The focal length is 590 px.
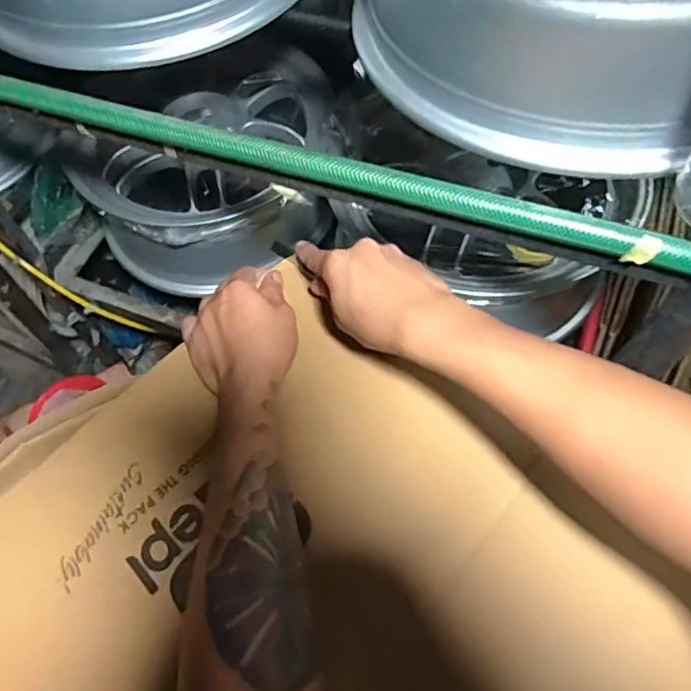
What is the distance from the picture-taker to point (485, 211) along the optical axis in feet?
1.571

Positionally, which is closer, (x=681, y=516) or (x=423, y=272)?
(x=681, y=516)

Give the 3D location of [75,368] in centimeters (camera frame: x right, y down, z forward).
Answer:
(-71.4, 5.7, 152.9)

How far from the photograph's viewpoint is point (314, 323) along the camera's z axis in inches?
20.92

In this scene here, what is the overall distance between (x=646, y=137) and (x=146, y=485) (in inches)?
18.99

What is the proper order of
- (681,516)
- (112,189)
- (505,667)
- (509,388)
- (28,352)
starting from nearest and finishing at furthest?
1. (681,516)
2. (509,388)
3. (505,667)
4. (112,189)
5. (28,352)

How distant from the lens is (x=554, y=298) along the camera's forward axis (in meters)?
0.980

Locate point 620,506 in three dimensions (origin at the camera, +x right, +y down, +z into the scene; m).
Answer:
(0.145, 0.083, 0.341)

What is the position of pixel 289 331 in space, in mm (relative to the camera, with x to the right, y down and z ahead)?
(-48, -13, 495)

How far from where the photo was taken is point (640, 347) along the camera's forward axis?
22.77 inches

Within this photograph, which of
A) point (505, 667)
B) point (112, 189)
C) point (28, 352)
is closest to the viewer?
point (505, 667)

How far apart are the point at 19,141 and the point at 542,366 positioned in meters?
1.164

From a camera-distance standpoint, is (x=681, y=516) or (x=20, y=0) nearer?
(x=681, y=516)

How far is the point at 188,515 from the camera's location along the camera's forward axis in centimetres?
47.0

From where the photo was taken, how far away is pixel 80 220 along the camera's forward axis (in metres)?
1.110

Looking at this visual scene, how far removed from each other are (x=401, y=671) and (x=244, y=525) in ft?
0.507

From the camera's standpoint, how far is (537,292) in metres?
0.817

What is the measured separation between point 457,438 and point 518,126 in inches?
10.66

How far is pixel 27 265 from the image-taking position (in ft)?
3.291

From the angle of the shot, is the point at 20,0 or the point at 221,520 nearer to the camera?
the point at 221,520

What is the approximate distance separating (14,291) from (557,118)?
1.201 meters

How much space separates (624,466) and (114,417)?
0.371 meters

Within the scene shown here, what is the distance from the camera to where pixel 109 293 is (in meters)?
1.102
